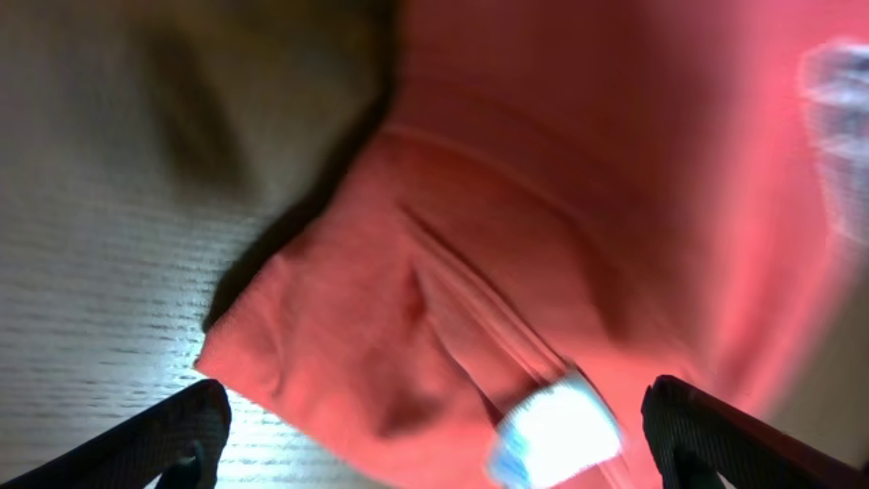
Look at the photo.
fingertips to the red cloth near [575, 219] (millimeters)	55 right / 4 up / 93 forward
